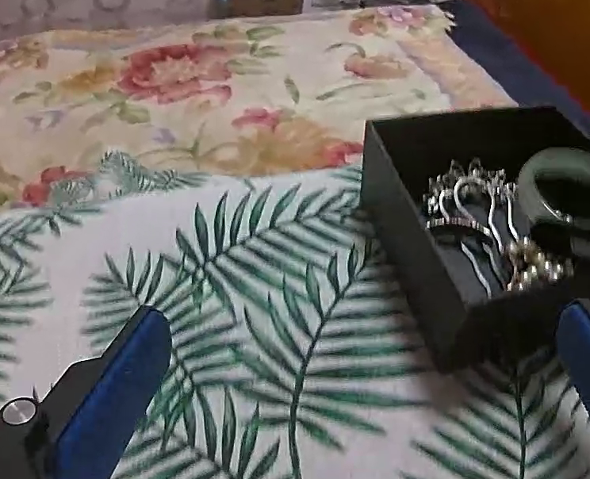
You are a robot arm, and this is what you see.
Q: What's the distance to the spot at (401, 316) from the camera position, in cm? Roughly is fine. Just the number.
A: 24
Q: is the spot at (364, 399) behind the spot at (475, 220) depth-wise
(yes/no)
A: no
Q: From the camera's viewpoint, is the spot at (588, 78) closer in than the spot at (247, 154)? (yes/no)
A: no
